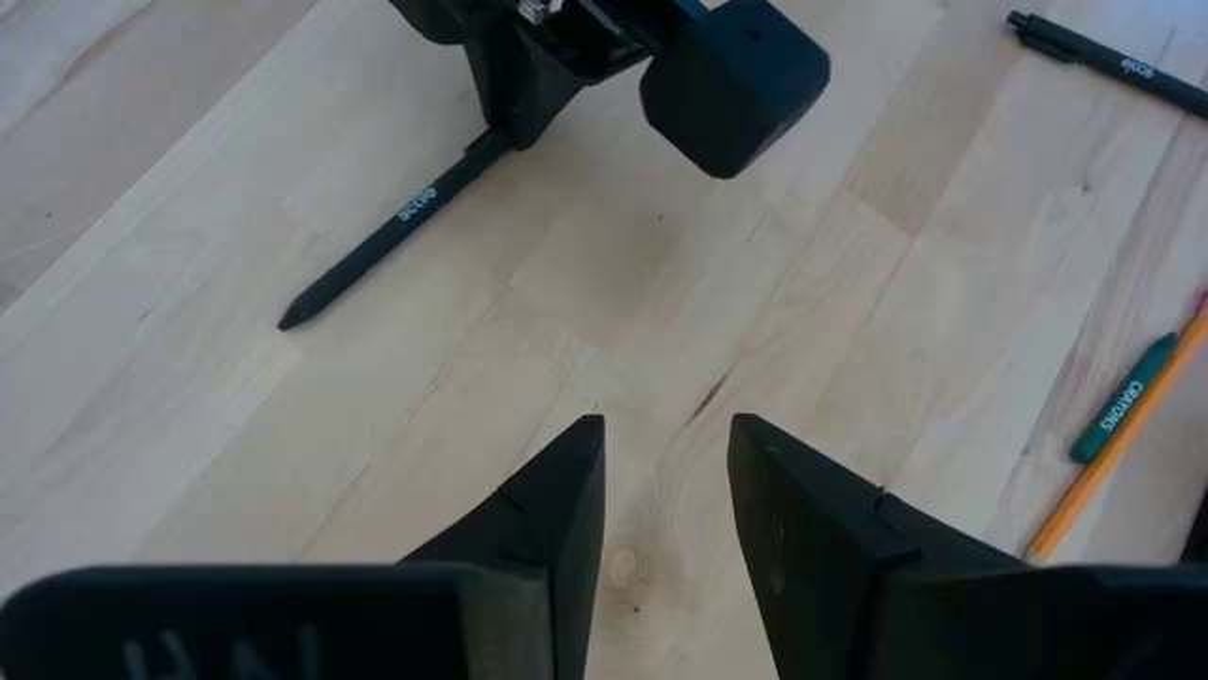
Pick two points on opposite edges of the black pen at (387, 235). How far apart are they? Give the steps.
Actual size ≈ 12.2 cm
Endpoints: (279, 329), (505, 134)
Size in the image = √((505 − 279)² + (329 − 134)²) = 298 px
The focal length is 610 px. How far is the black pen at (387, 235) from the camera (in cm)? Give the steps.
Distance = focal length × actual size / size in the image = 610 × 12.2 / 298 = 25.0 cm
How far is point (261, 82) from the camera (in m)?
0.255
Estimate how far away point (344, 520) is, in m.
0.231
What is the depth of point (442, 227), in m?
0.257
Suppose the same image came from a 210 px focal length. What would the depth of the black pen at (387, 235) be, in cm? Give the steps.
Distance = focal length × actual size / size in the image = 210 × 12.2 / 298 = 8.6 cm
